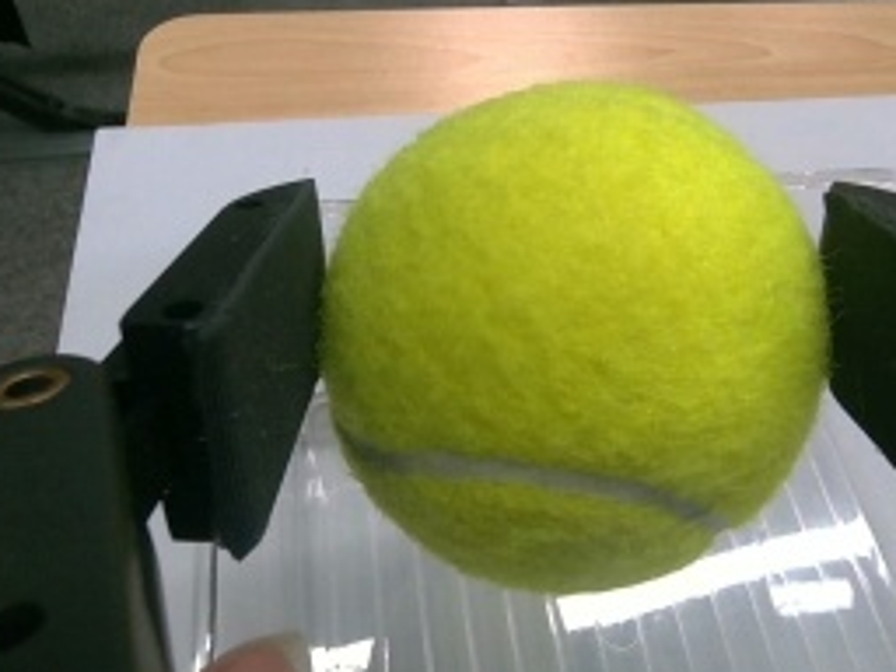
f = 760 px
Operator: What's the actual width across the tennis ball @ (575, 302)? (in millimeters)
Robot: My estimate is 55 mm.
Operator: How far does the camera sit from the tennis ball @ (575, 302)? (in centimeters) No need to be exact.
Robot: 7 cm from the camera.
